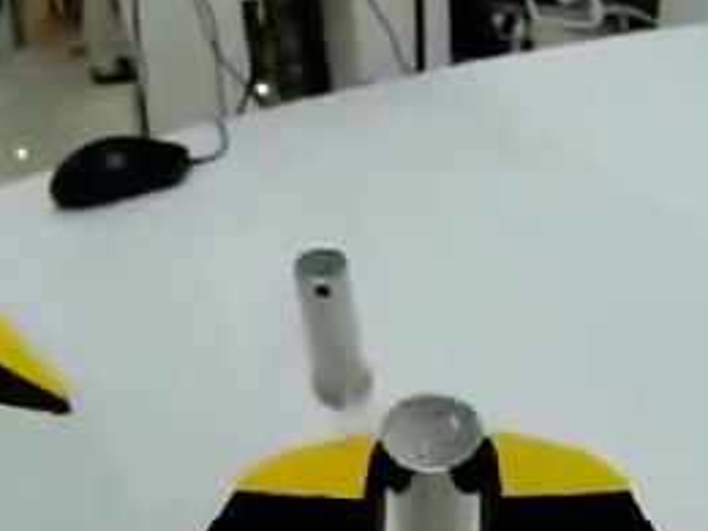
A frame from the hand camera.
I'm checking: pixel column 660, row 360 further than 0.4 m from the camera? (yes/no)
no

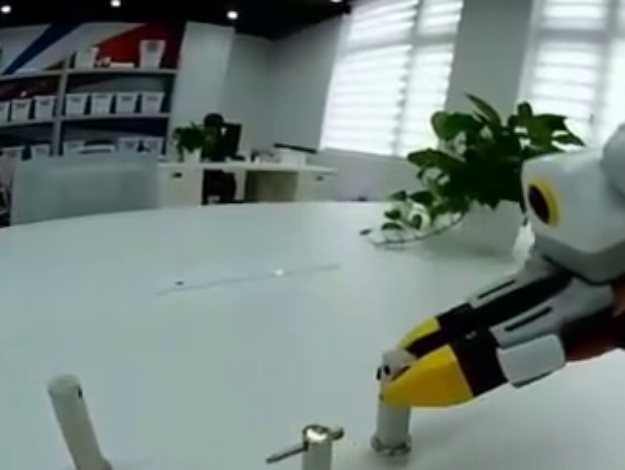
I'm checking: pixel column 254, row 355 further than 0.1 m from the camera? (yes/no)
yes

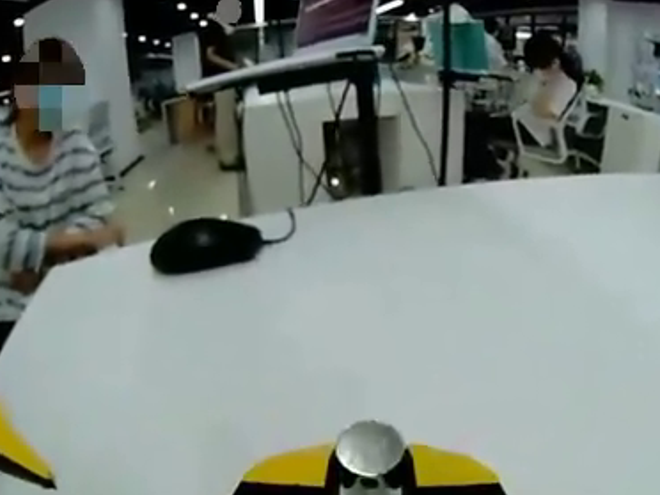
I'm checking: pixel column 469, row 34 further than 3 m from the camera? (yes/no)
no

